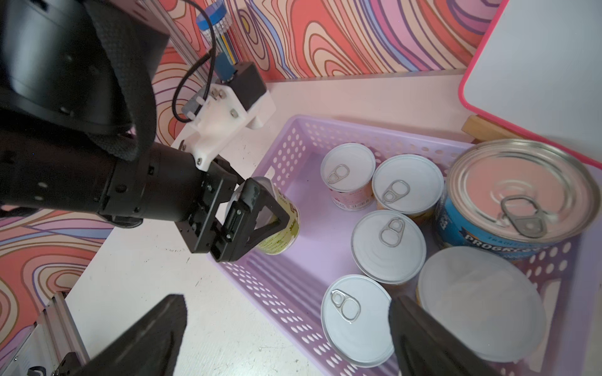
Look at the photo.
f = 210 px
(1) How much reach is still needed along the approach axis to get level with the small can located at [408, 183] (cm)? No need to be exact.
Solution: To be level with the small can located at [408, 183], the gripper must still advance 17 cm.
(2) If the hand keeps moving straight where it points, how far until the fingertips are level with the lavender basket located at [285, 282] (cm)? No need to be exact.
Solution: In the pointing direction, the distance still to close between the jaws and the lavender basket is 17 cm.
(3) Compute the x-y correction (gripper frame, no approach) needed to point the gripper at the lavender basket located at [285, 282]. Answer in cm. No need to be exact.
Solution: The sideways and vertical offset from the gripper's axis to the lavender basket located at [285, 282] is 1 cm left and 18 cm down.
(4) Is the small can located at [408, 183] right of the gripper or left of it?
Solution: The lateral correction needed for the small can located at [408, 183] is to the right.
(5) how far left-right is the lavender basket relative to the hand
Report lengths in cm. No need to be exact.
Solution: The arm's lateral step to align the jaws with the lavender basket is 1 cm left.
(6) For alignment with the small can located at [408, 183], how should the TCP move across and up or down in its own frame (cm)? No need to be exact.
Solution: The in-plane displacement from the gripper axis to the small can located at [408, 183] amounts to 14 cm right and 2 cm down.
